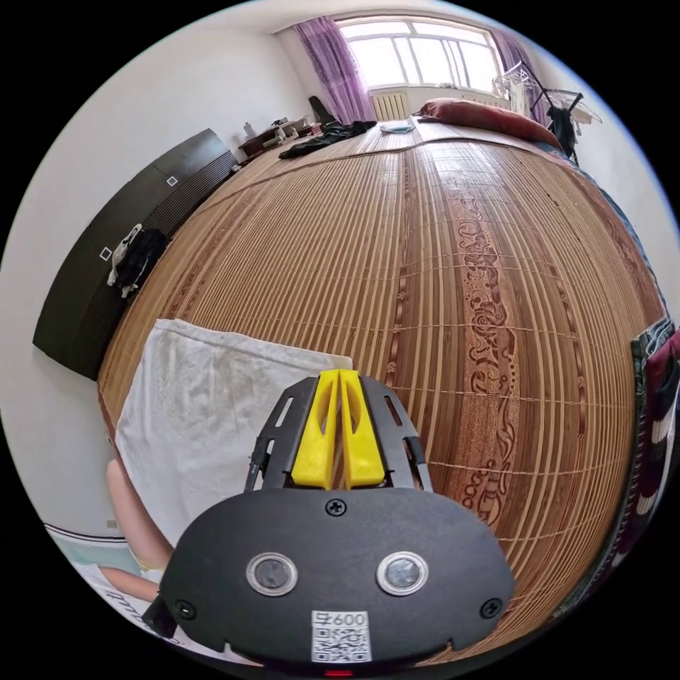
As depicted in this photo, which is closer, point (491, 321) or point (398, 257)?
point (491, 321)

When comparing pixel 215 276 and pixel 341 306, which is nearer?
pixel 341 306

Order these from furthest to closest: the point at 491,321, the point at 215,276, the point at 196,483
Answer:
the point at 215,276 > the point at 196,483 > the point at 491,321

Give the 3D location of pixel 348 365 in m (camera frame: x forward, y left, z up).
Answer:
(0.264, -0.010, -0.022)

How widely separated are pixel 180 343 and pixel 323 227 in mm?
457

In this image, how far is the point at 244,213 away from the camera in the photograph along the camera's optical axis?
615 mm

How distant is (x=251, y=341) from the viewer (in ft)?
1.141

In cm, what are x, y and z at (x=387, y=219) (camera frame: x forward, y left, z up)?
(36.6, -9.9, 27.3)

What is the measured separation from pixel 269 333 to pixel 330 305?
118 millimetres

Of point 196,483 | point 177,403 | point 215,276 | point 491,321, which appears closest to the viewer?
point 491,321

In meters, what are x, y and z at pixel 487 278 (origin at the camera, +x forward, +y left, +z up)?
(0.233, -0.213, 0.102)

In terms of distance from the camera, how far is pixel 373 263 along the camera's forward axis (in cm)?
33.0

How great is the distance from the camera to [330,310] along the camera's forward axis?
317 millimetres

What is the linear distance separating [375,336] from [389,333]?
0.066 ft

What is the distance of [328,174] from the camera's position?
55.2cm

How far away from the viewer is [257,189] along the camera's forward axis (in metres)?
0.702

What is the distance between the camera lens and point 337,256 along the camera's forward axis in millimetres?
364

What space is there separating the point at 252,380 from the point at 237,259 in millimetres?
370

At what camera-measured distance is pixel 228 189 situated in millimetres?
935

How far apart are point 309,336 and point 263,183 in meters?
0.930

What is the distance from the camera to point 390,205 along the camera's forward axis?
15.08 inches

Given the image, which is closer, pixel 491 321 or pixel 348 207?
pixel 491 321

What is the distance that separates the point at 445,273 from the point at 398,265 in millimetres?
80
